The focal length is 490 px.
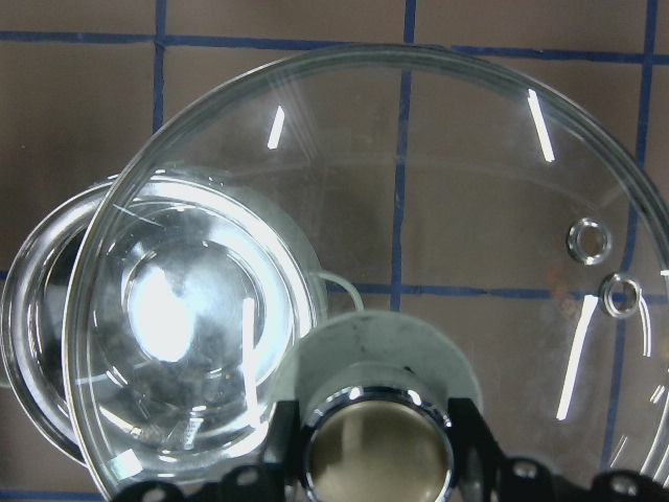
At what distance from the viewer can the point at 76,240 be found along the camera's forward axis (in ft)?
1.233

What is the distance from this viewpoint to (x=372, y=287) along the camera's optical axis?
495mm

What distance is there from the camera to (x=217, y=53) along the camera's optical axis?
47.5cm

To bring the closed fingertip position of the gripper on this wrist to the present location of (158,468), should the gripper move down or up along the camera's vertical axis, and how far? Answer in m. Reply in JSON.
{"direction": "down", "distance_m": 0.043}

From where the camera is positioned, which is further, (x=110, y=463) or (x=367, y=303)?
(x=367, y=303)

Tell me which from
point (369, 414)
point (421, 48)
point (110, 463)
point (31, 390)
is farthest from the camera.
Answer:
point (31, 390)

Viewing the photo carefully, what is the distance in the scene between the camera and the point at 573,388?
0.504m

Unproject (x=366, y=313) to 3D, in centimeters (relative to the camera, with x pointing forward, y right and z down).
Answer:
(15.2, 0.9, 1.9)

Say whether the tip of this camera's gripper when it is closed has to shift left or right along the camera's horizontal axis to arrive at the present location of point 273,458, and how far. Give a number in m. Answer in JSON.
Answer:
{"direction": "left", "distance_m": 0.027}

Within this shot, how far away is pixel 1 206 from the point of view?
0.490 metres

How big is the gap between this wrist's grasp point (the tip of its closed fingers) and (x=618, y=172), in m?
0.125

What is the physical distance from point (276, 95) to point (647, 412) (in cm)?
52.2

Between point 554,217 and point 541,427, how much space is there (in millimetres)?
220

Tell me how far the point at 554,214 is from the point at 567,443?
242mm

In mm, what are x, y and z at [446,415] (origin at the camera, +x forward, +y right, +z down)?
(137, 31, 46)

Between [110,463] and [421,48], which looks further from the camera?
[110,463]

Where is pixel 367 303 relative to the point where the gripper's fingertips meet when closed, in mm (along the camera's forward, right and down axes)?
(336, 20, -4)

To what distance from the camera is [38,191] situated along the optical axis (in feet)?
1.601

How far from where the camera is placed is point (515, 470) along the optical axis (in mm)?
110

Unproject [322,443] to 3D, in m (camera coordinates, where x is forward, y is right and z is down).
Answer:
(0.130, -0.004, 0.051)

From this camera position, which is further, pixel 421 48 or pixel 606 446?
pixel 606 446

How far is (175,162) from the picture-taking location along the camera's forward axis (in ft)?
0.631

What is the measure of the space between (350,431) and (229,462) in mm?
202

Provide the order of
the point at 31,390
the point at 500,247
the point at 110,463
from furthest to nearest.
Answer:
1. the point at 500,247
2. the point at 31,390
3. the point at 110,463

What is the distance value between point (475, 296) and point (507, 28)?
0.869 ft

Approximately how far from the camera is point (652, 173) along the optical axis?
1.591 feet

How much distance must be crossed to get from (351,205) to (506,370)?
0.769ft
